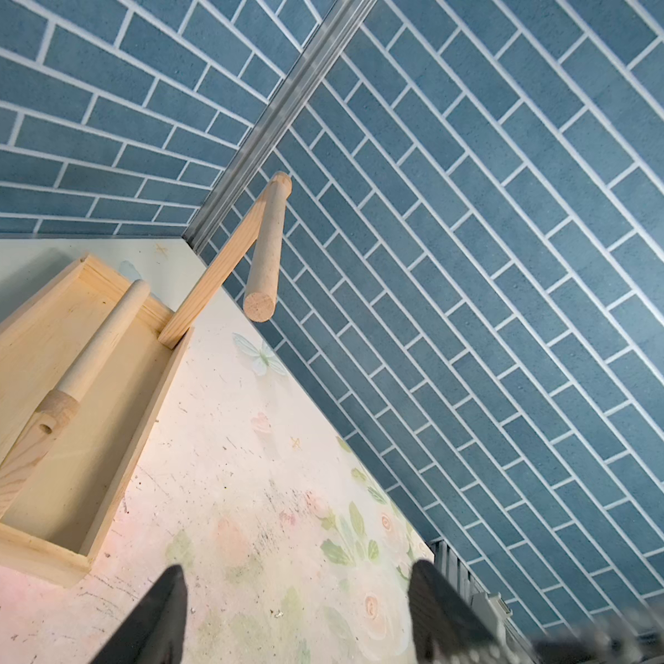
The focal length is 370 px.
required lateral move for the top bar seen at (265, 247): Left
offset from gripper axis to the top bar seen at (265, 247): 0.023 meters left and 0.036 meters up
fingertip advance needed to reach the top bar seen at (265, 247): 0.188 meters
